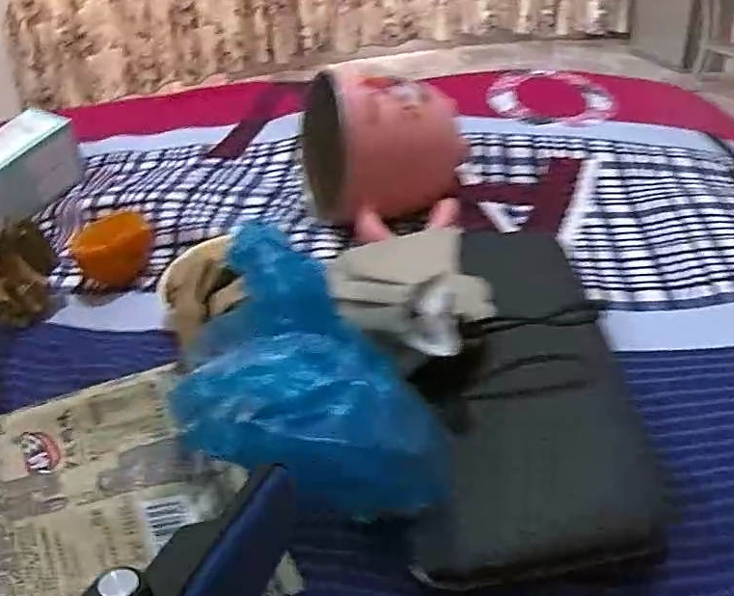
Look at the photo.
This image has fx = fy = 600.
Q1. Is the spot at pixel column 576, row 16 more remote from the camera than the spot at pixel column 485, row 492?
A: No B: Yes
A1. B

Q2. Need the closer of the spot at pixel column 513, row 46 and the spot at pixel column 134, row 465 to the camera.
A: the spot at pixel column 134, row 465 B: the spot at pixel column 513, row 46
A2. A

Q3. What distance separates the spot at pixel column 627, row 116 from the camera?
A: 2.2 inches B: 14.3 inches C: 4.2 inches D: 7.7 inches
A3. B

Q4. camera distance: the spot at pixel column 11, row 341 less than the spot at pixel column 101, row 191?
A: No B: Yes
A4. B

Q5. For the log: distance between the spot at pixel column 134, row 465 and the spot at pixel column 485, row 492?
A: 8.7 inches B: 2.4 inches C: 4.6 inches
A5. C

Q6. I want to know how far the spot at pixel column 627, row 116 is from the spot at pixel column 11, row 341.
A: 29.1 inches B: 53.9 inches C: 99.6 inches D: 15.8 inches
A6. D

Q7. Can you estimate how far the spot at pixel column 513, row 46 is from the spot at pixel column 101, row 191?
A: 298.1 inches B: 99.1 inches C: 171.9 inches
A7. B

